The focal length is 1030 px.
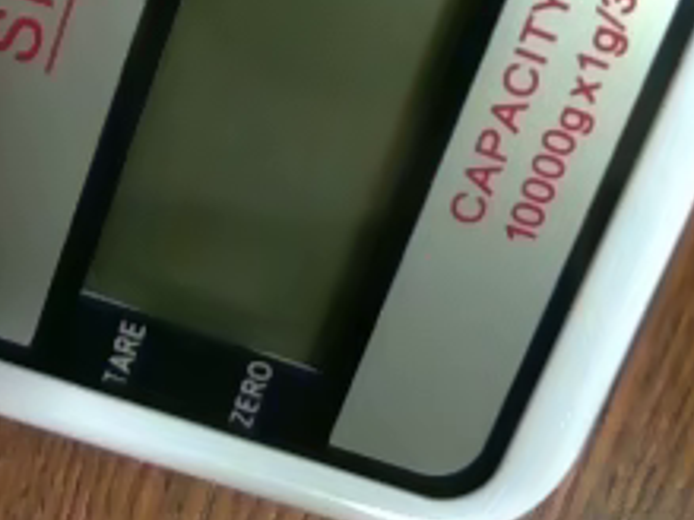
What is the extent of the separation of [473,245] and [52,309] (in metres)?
0.033

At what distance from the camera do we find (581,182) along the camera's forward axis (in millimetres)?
78

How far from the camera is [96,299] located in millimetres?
81

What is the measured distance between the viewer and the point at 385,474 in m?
0.086

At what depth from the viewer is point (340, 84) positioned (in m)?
0.076

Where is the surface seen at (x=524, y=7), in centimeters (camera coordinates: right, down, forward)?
(1.3, -1.9, 7.5)

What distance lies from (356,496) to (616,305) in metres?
0.026

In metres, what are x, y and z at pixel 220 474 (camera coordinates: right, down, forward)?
(-0.010, 0.017, 0.086)

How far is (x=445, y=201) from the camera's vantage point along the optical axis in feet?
0.259

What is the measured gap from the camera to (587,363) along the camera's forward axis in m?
0.083

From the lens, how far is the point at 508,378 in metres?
0.083

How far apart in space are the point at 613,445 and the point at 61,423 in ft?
0.169

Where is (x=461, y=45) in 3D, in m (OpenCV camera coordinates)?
(0.009, -0.016, 0.076)

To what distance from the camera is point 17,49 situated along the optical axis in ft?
0.245

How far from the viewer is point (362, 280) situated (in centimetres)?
8.1

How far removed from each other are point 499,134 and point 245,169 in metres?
0.019
